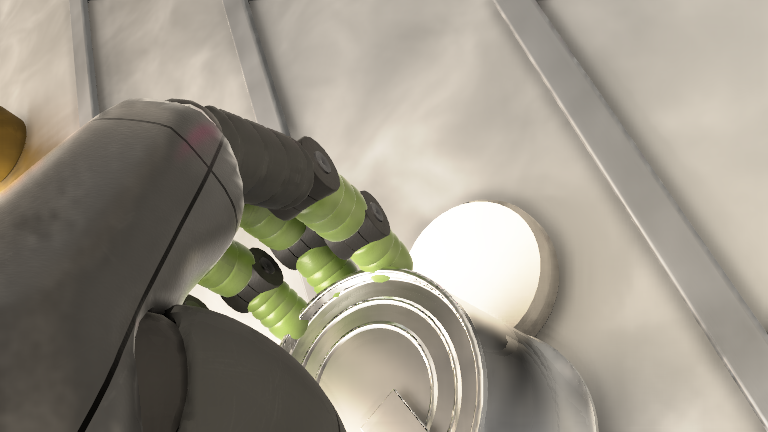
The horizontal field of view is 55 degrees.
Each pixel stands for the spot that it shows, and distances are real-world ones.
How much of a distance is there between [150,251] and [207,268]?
0.071ft

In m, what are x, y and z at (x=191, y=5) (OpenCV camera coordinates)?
(-0.134, -0.146, 0.511)

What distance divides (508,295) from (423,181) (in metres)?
0.083

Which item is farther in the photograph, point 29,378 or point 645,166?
point 645,166

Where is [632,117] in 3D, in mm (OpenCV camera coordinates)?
(98, -39, 291)

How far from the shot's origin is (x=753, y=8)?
0.279 metres

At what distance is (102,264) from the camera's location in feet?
0.308

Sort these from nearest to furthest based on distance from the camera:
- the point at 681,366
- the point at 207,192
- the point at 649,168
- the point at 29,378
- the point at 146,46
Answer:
the point at 29,378 → the point at 207,192 → the point at 681,366 → the point at 649,168 → the point at 146,46

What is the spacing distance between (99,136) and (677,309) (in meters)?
0.205

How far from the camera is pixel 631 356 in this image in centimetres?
25.8

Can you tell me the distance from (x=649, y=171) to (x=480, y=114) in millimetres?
88

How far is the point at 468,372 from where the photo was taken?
0.594ft

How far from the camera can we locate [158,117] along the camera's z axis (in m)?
0.127

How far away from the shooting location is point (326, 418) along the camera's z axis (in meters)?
0.110

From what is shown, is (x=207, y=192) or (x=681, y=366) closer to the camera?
(x=207, y=192)

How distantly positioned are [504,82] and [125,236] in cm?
25.7

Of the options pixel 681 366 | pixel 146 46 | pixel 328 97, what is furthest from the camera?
pixel 146 46

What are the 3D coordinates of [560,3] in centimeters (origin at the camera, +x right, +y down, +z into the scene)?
(7.9, -9.5, 33.1)

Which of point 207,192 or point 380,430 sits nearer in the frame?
point 207,192

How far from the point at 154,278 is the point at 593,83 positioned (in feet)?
0.781

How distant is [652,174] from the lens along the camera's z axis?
0.269 m

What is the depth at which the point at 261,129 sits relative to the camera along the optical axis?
0.532 feet

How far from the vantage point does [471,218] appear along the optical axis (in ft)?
0.975
